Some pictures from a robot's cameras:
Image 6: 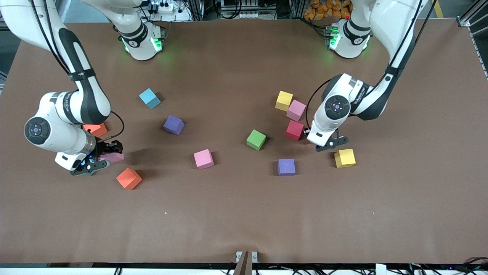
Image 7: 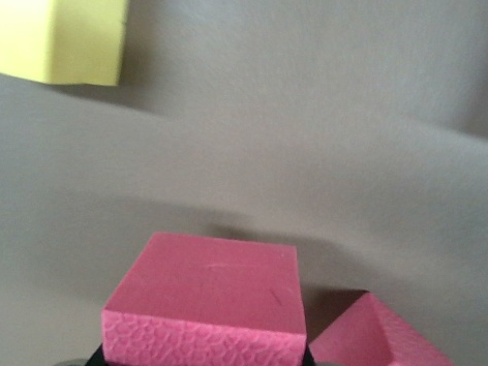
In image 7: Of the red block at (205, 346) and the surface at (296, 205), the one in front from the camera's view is the red block at (205, 346).
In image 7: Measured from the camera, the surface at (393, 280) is 207 mm away.
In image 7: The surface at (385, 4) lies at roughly 181 mm from the camera.
